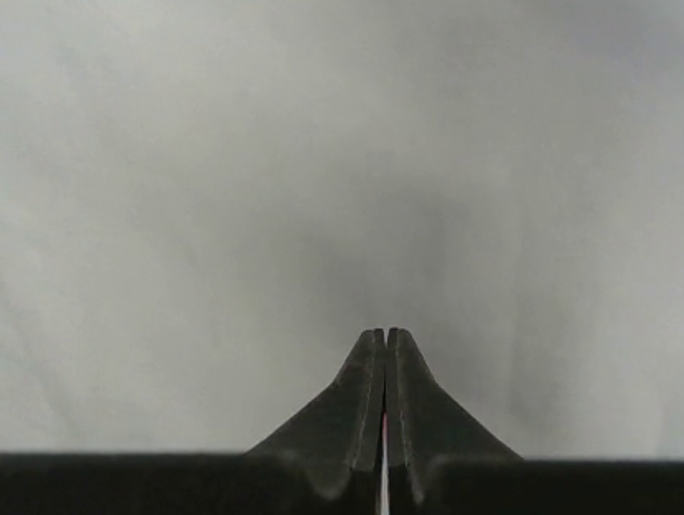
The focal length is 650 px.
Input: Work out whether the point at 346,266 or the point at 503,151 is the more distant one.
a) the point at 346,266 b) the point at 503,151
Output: a
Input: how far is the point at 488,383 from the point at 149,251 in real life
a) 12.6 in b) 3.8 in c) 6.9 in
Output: b
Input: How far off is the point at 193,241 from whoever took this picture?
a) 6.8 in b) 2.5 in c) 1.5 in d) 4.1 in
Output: a
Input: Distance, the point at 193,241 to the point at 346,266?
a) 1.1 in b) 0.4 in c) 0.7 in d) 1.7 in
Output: d
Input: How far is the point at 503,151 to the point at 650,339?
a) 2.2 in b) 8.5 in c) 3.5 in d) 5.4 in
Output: a
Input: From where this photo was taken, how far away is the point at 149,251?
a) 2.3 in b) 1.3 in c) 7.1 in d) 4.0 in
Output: c
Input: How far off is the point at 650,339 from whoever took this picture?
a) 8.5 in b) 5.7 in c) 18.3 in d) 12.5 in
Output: b
